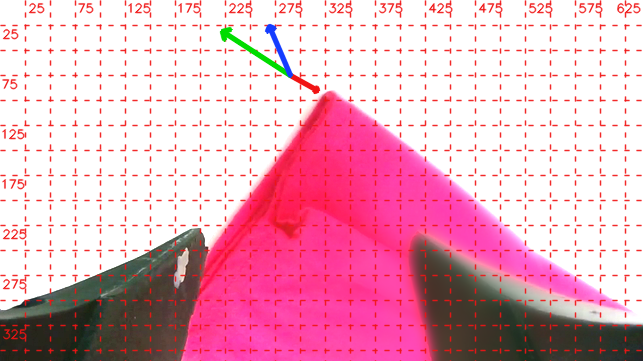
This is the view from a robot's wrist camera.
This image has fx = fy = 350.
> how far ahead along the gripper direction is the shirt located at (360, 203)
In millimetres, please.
I'd say 68 mm.
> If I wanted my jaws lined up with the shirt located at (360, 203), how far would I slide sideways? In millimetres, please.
38 mm right, more or less.
